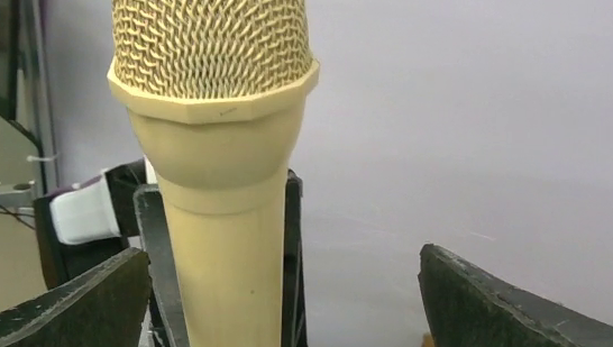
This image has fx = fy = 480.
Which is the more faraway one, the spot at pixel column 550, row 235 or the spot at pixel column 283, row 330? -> The spot at pixel column 550, row 235.
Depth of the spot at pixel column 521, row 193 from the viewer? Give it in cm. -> That's 73.5 centimetres.
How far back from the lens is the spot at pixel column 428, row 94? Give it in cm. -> Estimated at 68.3 centimetres.
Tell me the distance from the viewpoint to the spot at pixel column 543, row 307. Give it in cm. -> About 9.6 centimetres.
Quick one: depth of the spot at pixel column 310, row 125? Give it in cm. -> About 70.8 centimetres from the camera.
